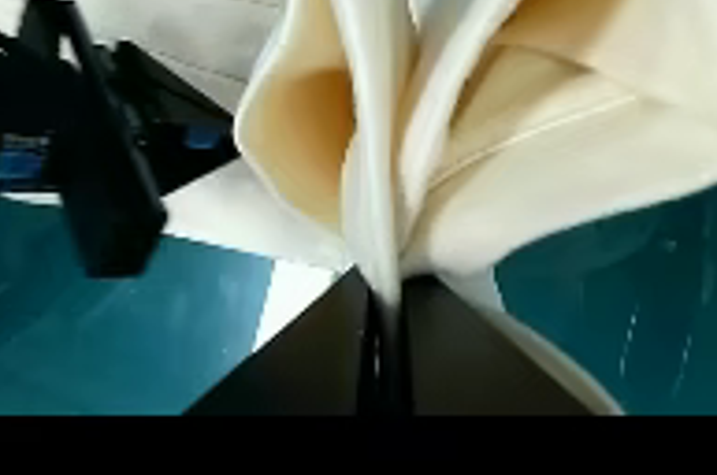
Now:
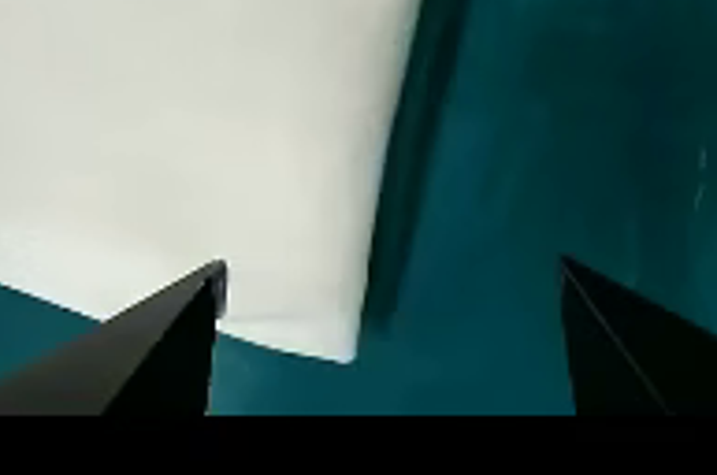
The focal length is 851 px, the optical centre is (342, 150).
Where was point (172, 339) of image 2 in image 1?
on the gripper
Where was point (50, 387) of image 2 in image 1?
on the gripper
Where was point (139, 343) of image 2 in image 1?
on the gripper
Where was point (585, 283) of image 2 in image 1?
on the gripper
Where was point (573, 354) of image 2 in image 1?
on the gripper
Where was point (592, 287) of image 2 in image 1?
on the gripper
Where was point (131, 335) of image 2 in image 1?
on the gripper
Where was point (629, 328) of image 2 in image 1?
on the gripper
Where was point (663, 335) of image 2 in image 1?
on the gripper
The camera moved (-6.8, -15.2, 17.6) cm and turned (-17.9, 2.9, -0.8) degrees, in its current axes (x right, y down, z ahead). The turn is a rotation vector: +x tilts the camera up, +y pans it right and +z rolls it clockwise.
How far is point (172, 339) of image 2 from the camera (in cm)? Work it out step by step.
Same point in image 1: it moves with the camera, so can't triangulate
Estimated depth ≈ 13.9 cm
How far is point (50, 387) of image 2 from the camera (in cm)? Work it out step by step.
Same point in image 1: it moves with the camera, so can't triangulate
Estimated depth ≈ 11.4 cm
